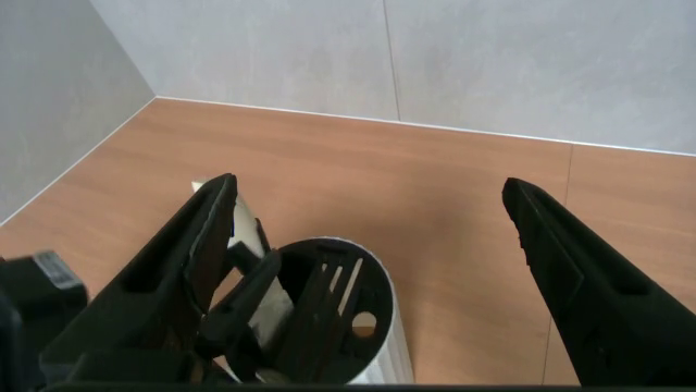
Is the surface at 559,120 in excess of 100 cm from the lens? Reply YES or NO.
NO
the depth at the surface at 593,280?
7.8 cm
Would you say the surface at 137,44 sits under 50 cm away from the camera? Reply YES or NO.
NO
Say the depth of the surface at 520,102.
54.5 cm
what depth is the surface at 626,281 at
7.7 cm
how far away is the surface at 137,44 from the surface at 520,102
84.2 cm
